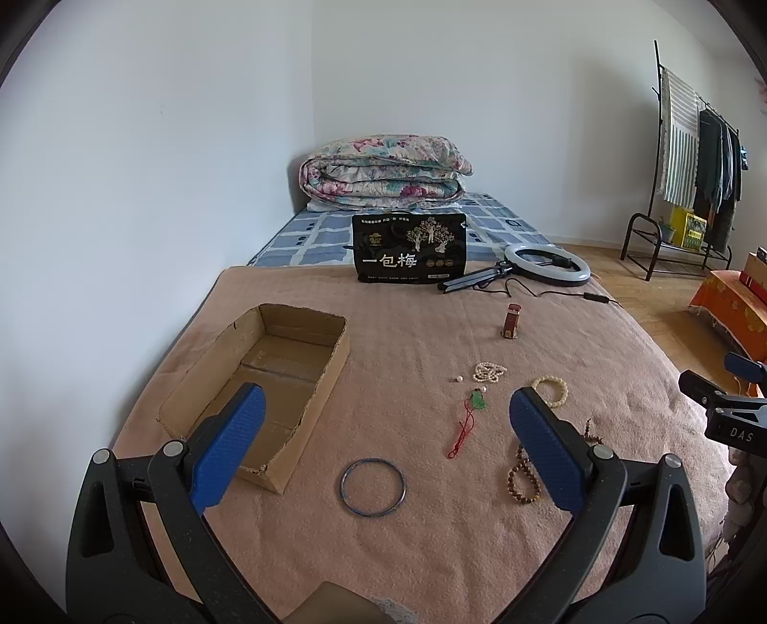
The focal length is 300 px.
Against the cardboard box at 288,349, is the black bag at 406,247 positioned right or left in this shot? Right.
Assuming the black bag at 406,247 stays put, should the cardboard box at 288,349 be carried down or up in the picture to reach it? Up.
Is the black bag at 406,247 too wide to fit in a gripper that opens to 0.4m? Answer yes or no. No.
